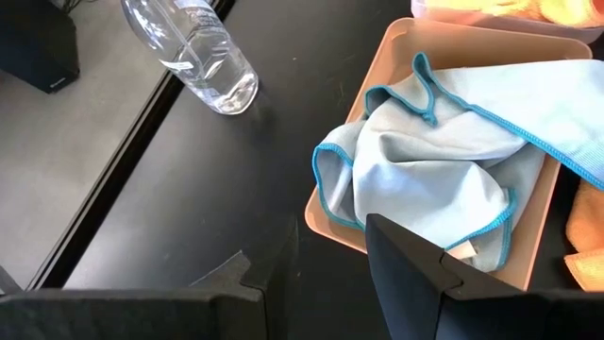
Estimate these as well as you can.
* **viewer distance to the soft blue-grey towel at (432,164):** 25.2 centimeters
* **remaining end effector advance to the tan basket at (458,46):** 25.9 centimeters
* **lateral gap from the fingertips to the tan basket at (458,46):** right by 15.5 centimeters
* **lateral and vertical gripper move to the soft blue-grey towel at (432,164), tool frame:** right by 9.5 centimeters, down by 2.4 centimeters
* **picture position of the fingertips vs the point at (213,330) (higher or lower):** higher
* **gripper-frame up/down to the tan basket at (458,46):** up by 7.2 centimeters
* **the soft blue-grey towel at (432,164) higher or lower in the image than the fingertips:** higher
